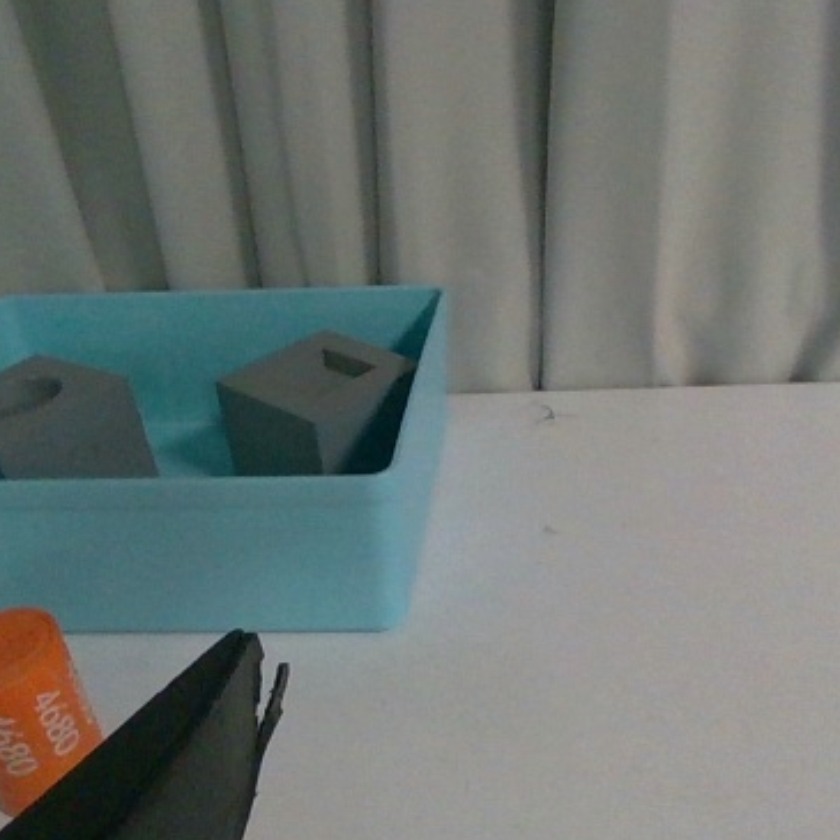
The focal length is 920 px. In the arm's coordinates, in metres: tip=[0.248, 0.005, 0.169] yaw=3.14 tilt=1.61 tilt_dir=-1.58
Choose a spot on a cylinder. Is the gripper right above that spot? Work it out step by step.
Cylinder: pixel (17, 703)
Spot straight below the gripper: below the picture
Error right in the picture ≈ -0.212 m
Error up in the picture ≈ 0.189 m
Picture right, in the arm's axes = (cos(yaw), sin(yaw)) = (cos(3.14), sin(3.14)) = (-1.000, 0.002)
Picture up, in the arm's axes = (-sin(yaw), cos(yaw)) = (-0.002, -1.000)
Move = error right × picture right + error up × picture up = -0.212 × (-1.000, 0.002) + 0.189 × (-0.002, -1.000) = (0.212, -0.189) m
New position = tip + move = (0.248, 0.005) + (0.212, -0.189) = (0.460, -0.184) m
Distance to move = √(0.212² + (-0.189)²) = 0.284 m
Lined up (within 0.02 m)? 0.284 ≥ 0.02, so no
